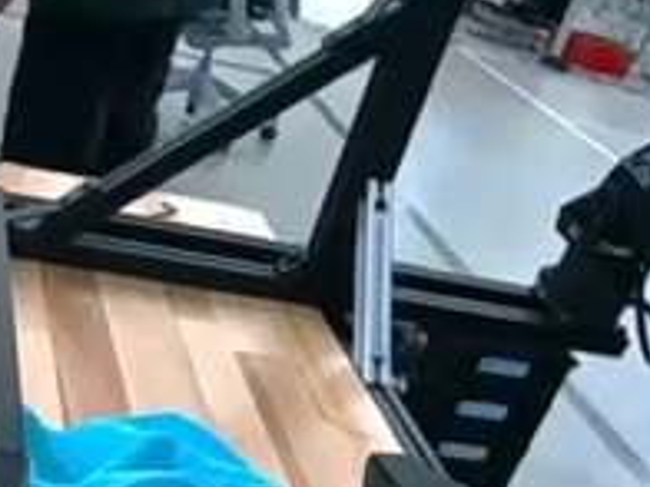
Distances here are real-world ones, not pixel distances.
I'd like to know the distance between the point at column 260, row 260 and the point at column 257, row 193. ~245.0 cm
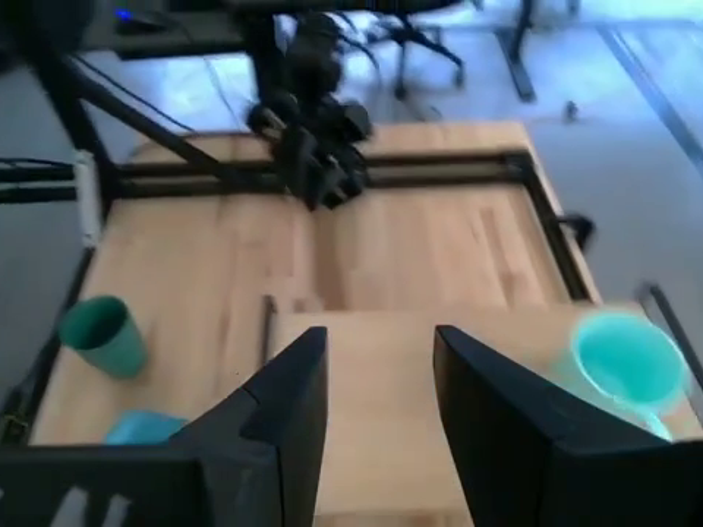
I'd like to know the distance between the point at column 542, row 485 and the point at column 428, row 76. ~296.6 cm
